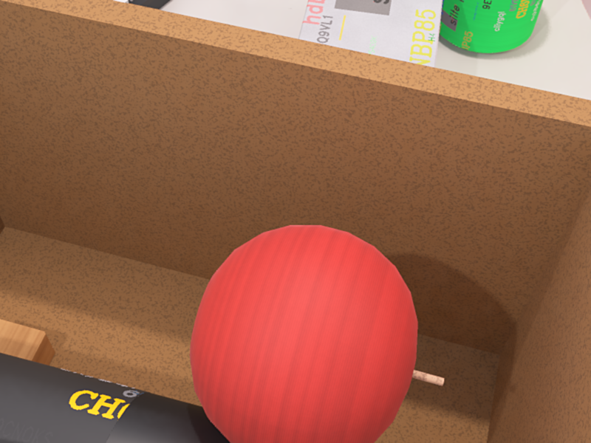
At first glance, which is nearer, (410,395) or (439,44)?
(410,395)

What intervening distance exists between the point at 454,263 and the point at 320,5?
180 millimetres

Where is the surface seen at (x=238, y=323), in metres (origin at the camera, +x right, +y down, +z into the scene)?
(-0.016, 0.029, 0.227)

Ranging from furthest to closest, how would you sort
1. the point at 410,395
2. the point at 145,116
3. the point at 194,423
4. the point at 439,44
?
the point at 439,44 → the point at 410,395 → the point at 145,116 → the point at 194,423

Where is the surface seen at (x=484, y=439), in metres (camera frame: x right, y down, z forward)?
(0.089, 0.103, 0.373)

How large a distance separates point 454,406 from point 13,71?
252 millimetres

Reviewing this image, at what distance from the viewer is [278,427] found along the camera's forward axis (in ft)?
0.739

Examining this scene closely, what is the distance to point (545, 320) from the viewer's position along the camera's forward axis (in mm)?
303

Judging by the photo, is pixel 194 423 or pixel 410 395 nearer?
pixel 194 423

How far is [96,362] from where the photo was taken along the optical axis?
39.3cm

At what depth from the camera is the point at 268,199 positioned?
0.349 m

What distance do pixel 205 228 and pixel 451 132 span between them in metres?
0.144

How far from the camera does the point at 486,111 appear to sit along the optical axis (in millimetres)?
272

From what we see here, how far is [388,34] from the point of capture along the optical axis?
433 millimetres

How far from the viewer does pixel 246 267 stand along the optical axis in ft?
0.775

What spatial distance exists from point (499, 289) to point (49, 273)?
0.233 m

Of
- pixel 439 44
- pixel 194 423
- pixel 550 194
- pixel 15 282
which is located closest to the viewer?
pixel 194 423

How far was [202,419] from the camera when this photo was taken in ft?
0.855

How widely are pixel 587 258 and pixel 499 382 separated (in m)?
0.136

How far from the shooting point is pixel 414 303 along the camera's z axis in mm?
383

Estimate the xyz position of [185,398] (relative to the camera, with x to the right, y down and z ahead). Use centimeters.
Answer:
(-5.3, 8.5, 38.2)
